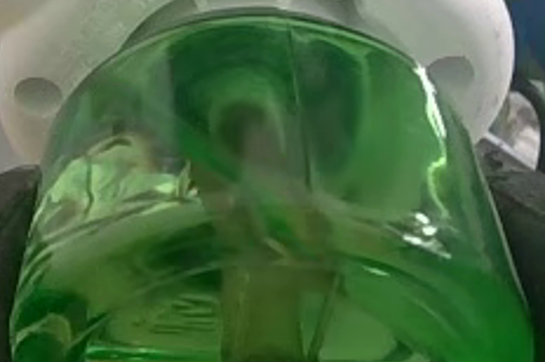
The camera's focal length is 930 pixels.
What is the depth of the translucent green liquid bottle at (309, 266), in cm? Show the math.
Real size ≈ 3.8 cm
Endpoints: (24, 266), (510, 266)
Size in the image = 510 − 24 = 486 px
Depth = focal length × real size ÷ size in the image = 930 × 3.8 ÷ 486 = 7.3 cm
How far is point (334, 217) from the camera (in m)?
0.068
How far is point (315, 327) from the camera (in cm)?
7.3
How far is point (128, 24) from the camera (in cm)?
9.6
